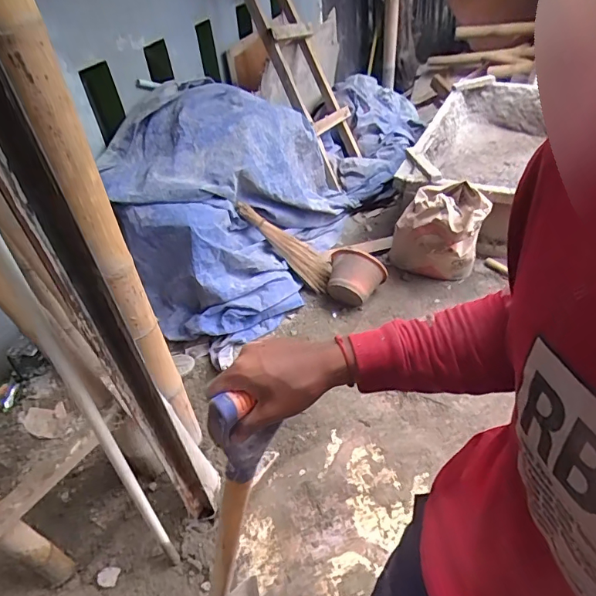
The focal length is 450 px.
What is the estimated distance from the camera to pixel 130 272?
0.96 meters

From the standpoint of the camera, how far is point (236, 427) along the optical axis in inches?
18.16

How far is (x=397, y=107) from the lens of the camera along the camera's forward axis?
7.977ft

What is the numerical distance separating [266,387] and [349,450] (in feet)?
3.43

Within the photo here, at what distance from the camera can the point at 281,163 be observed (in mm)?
1715

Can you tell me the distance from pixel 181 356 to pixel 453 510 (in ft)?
4.38

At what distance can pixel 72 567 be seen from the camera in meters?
1.18

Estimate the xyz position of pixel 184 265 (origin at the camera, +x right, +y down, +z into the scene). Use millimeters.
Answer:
(-401, -113, 1569)

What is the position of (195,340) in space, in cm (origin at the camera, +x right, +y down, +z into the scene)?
(-38.7, 16.2, 168.6)

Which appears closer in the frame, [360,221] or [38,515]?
[38,515]

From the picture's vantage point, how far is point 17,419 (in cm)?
151.2

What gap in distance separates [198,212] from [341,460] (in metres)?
0.91

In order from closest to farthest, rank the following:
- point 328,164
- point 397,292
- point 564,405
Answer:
1. point 564,405
2. point 397,292
3. point 328,164

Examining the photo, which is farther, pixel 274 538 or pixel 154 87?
pixel 154 87

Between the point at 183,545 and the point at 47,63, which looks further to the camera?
the point at 183,545

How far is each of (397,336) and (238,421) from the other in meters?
0.18

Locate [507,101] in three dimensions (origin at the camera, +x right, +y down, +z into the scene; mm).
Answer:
(1047, -982, 2226)

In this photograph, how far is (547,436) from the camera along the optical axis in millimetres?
241

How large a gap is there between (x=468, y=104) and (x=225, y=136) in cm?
139.4

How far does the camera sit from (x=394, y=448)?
1.39 metres

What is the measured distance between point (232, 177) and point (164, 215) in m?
0.28

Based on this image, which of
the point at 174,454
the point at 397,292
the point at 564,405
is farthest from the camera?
the point at 397,292

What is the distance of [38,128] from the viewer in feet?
2.35
